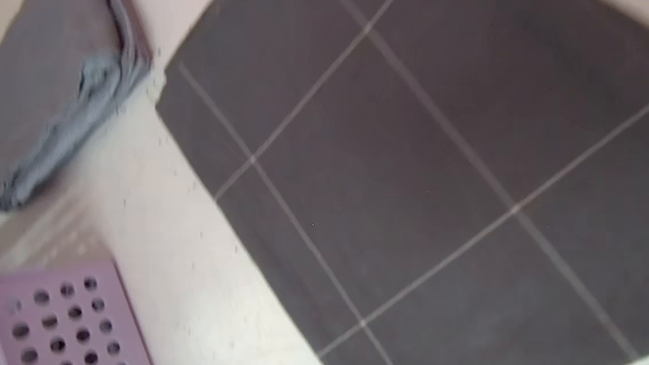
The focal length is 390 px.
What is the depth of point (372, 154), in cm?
18.5
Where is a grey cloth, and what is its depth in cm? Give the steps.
Location: (506, 196)
Opposite edges: (266, 279), (632, 20)
Size in the image = √((632 − 266)² + (279 − 20)²) = 448 px
Actual size ≈ 20.1 cm
Depth = focal length × actual size ÷ size in the image = 390 × 20.1 ÷ 448 = 17.5 cm
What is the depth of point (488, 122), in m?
0.16
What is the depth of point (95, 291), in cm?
27.0
